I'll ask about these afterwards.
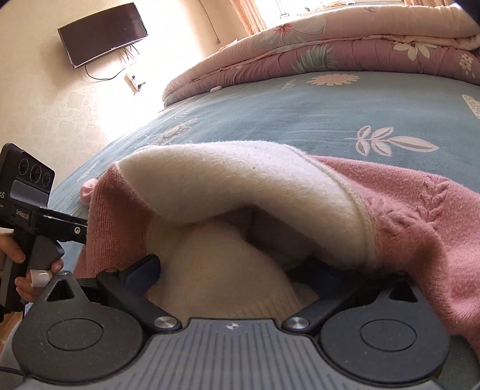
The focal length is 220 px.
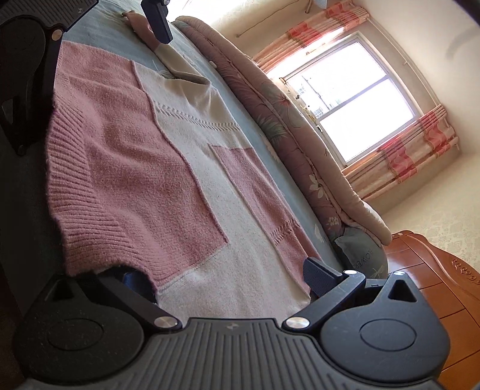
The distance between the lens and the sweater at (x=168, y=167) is 21 cm.
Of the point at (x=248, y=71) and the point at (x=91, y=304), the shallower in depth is the point at (x=91, y=304).
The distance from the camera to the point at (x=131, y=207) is 15 cm.
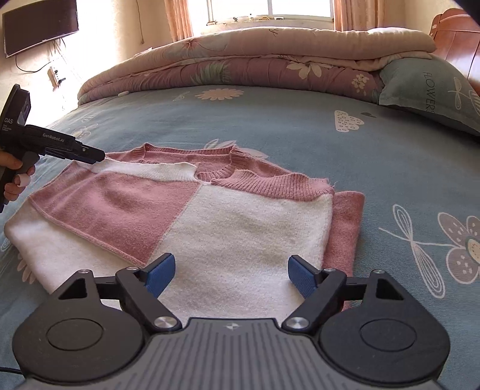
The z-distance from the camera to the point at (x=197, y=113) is 52 cm.
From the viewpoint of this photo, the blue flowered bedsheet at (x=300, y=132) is 38 cm away.
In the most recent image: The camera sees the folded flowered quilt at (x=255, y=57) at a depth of 72 cm.
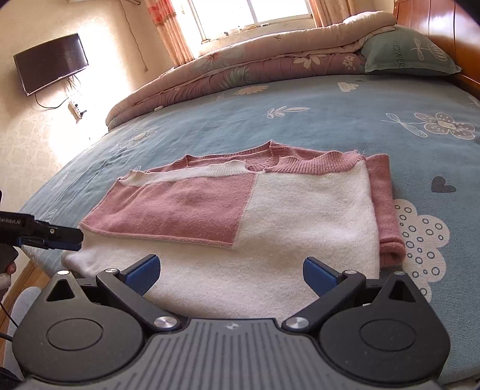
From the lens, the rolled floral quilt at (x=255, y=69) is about 83 cm away.
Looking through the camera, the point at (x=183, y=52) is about 211 cm away.
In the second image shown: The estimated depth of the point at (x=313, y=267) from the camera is 12 cm.
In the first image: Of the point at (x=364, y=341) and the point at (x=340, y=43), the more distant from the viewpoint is the point at (x=340, y=43).
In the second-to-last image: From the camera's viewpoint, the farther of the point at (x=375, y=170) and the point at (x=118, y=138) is the point at (x=118, y=138).
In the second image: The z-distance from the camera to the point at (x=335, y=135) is 243 cm.
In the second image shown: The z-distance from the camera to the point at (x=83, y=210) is 9 cm.
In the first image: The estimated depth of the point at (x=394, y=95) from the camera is 30 cm.
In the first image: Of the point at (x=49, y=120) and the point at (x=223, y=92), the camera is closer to the point at (x=223, y=92).
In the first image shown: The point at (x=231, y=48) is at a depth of 80 cm.
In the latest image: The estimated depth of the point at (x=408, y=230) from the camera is 17 cm.
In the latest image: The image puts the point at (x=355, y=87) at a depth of 53 cm.
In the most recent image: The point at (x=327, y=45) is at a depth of 67 cm.
